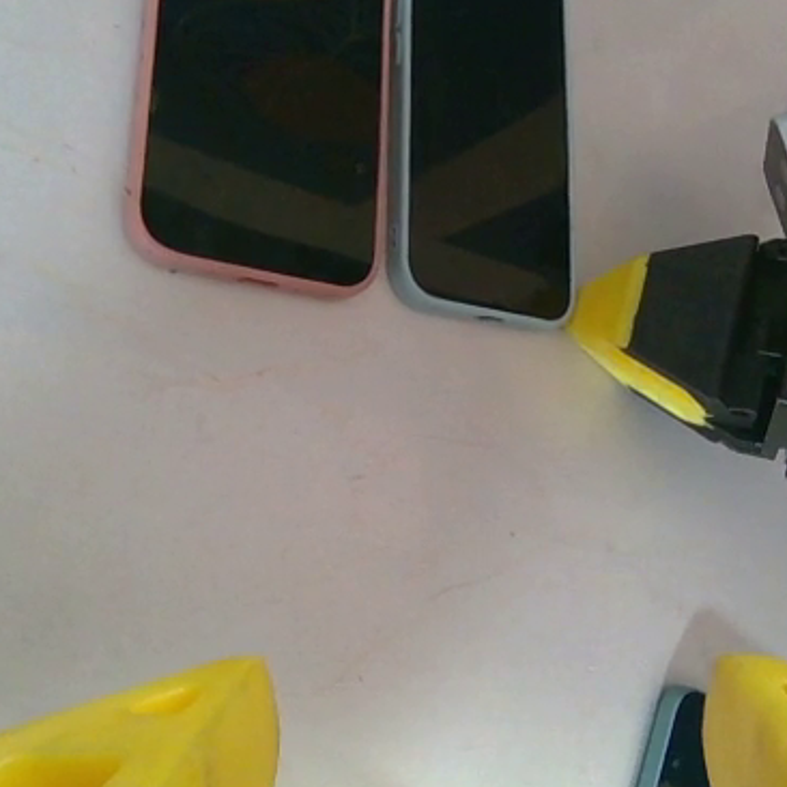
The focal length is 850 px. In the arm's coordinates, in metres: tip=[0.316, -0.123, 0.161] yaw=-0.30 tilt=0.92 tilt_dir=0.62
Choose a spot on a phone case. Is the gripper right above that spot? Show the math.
Phone case: at (142, 244)
Spot straight below the gripper: (117, 642)
Offset right in the picture ≈ -0.004 m
Offset up in the picture ≈ 0.099 m
Picture right, in the arm's axes = (cos(yaw), sin(yaw)) = (cos(-0.30), sin(-0.30)) = (0.955, -0.296)
Picture up, in the arm's axes = (-sin(yaw), cos(yaw)) = (0.296, 0.955)
Move = offset right × picture right + offset up × picture up = -0.004 × (0.955, -0.296) + 0.099 × (0.296, 0.955) = (0.025, 0.096) m
New position = tip + move = (0.316, -0.123) + (0.025, 0.096) = (0.341, -0.027) m
Distance to move = √(0.025² + 0.096²) = 0.099 m
Lined up (within 0.02 m)? 0.099 ≥ 0.02, so no
